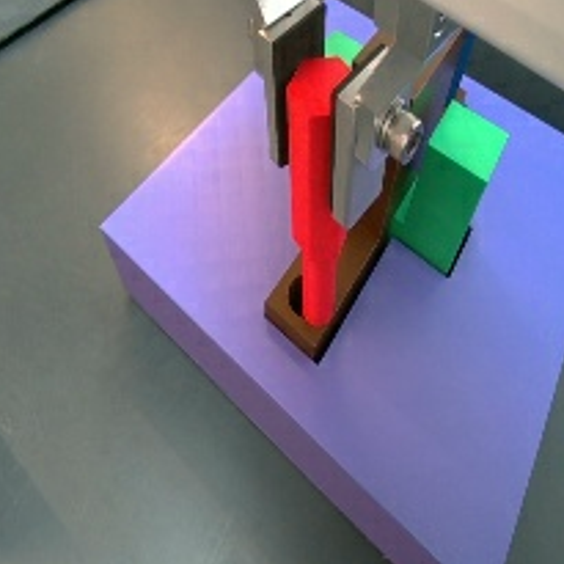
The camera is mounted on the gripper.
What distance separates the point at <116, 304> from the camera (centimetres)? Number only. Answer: 28
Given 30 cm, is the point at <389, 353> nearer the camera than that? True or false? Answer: True
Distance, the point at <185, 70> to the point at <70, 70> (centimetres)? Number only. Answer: 10
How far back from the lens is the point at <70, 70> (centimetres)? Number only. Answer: 37
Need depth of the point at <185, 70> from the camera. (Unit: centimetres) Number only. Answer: 38
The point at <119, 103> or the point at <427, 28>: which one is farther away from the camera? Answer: point at <119, 103>
